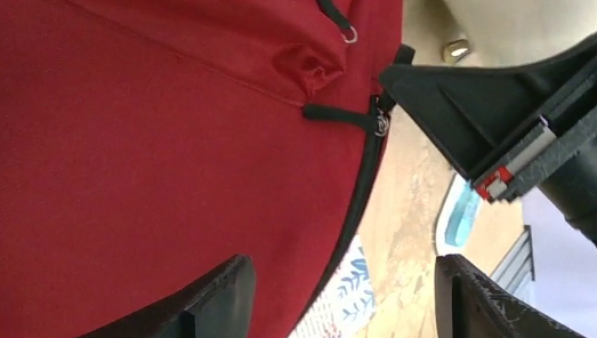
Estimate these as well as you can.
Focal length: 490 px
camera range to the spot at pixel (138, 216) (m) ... 0.23
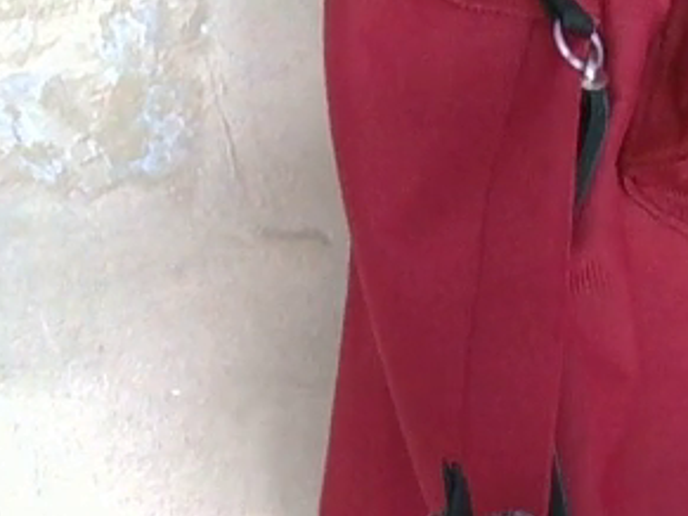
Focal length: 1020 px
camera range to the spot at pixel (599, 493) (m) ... 0.23
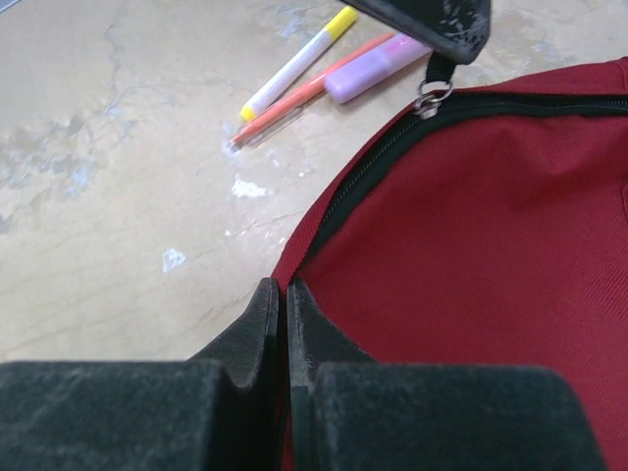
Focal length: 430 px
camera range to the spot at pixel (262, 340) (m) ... 0.09
